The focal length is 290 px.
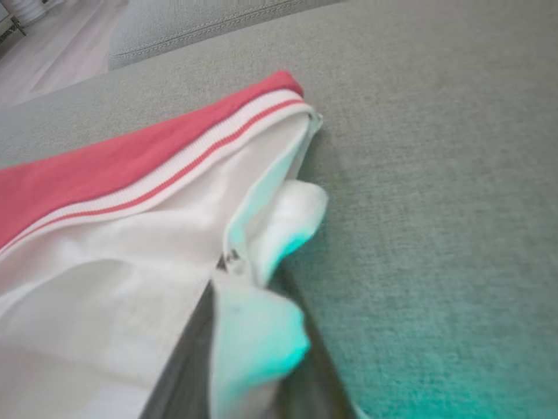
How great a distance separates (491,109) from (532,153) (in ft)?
0.087

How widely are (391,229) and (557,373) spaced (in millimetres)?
53

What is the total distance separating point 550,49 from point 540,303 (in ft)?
0.432

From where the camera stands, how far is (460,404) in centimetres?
6.9

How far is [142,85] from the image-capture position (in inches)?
8.06

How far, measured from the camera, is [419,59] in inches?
6.09

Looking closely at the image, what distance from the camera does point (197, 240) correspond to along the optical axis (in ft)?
0.326

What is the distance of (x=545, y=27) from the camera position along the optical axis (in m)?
0.158

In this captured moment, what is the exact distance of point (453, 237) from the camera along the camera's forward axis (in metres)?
0.094

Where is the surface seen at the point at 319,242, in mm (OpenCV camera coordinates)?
(14, 11, 99)

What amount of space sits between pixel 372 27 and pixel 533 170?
132mm

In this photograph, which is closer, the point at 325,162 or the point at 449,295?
the point at 449,295

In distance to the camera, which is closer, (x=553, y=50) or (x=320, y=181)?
(x=320, y=181)

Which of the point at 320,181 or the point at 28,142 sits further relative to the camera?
the point at 28,142

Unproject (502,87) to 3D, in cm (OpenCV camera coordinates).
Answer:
(9.4, -5.1, 13.2)

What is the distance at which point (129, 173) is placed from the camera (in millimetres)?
121

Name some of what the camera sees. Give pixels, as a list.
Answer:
- garment (52,192)

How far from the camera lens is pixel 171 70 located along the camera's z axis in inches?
8.28
